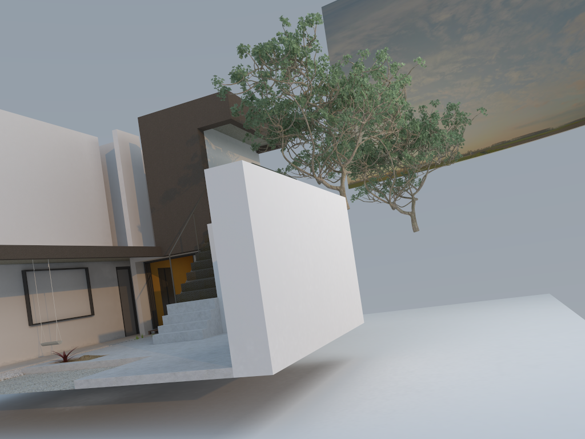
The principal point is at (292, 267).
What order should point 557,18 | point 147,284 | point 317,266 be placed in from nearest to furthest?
point 317,266 < point 147,284 < point 557,18

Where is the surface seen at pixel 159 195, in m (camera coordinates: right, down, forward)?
(-3.51, -1.88, 13.27)

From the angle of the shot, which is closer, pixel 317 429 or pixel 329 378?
pixel 317 429

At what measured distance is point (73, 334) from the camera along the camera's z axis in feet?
41.7

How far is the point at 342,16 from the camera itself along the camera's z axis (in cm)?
2377

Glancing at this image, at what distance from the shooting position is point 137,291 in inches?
552

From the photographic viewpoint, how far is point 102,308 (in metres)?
13.7

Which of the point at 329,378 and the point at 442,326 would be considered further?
the point at 442,326

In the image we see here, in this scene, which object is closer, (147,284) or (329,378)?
(329,378)

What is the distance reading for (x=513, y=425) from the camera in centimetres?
466

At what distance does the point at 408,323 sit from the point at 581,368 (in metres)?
7.23

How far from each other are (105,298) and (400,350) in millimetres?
8448

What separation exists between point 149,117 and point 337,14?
14538 millimetres

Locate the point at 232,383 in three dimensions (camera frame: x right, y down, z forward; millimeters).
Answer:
(-1046, 2012, 8750)

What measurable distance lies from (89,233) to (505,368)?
11.1 meters

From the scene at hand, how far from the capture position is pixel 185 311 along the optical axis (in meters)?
10.4

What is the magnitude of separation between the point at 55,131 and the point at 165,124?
2.87m

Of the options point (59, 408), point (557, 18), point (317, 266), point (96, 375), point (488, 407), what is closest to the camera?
point (488, 407)

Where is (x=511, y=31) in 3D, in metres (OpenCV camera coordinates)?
(8.39, -9.03, 19.36)

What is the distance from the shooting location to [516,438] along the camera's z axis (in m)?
4.33

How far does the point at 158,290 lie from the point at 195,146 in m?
4.47

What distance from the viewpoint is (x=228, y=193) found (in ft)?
18.3

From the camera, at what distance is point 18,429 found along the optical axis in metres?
7.56
